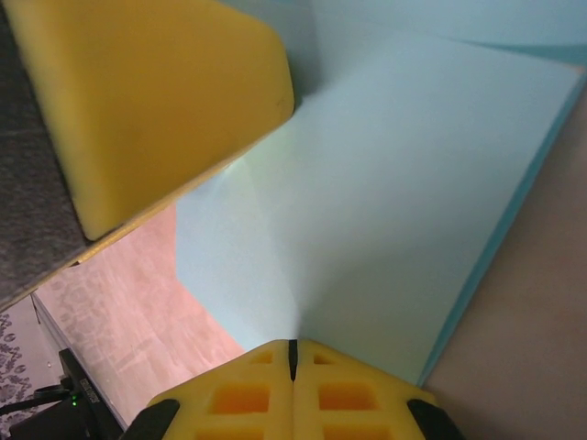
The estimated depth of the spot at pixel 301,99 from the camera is 73mm.
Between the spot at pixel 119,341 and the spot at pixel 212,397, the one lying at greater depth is the spot at pixel 119,341.
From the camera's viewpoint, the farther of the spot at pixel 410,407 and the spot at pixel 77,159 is the spot at pixel 410,407.
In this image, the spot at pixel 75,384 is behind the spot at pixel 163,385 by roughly 179mm.
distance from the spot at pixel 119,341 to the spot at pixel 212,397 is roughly 198mm
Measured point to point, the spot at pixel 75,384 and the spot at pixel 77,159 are 420mm apart.
